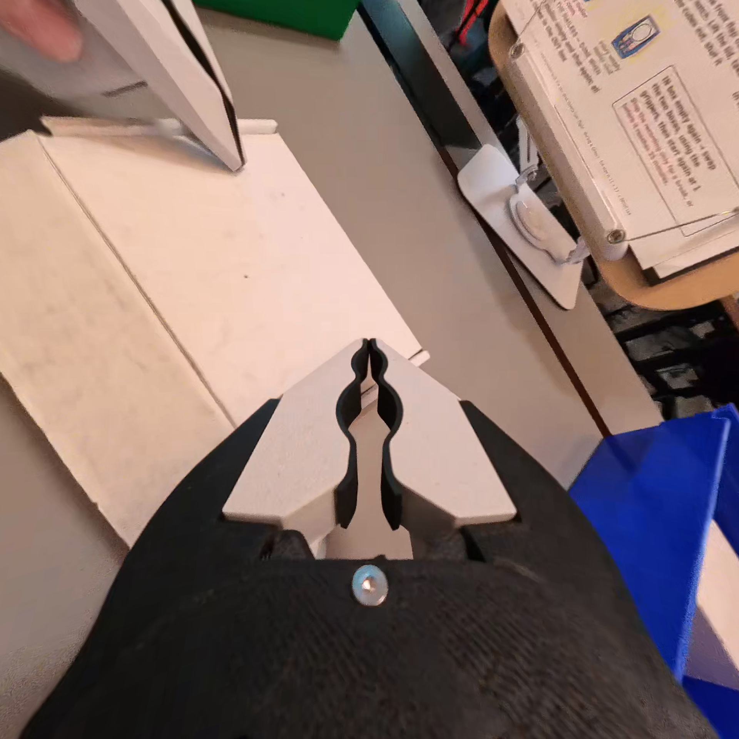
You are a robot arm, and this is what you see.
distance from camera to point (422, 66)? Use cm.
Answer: It's about 41.8 cm away.
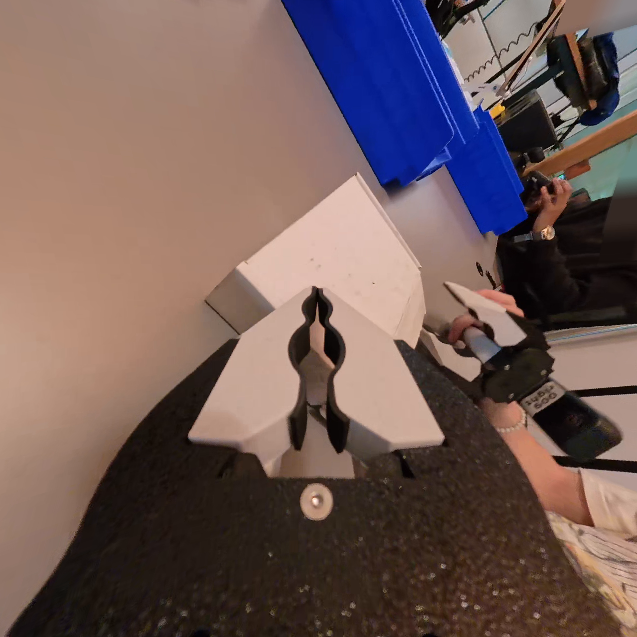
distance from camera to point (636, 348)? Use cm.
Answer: It's about 273.4 cm away.
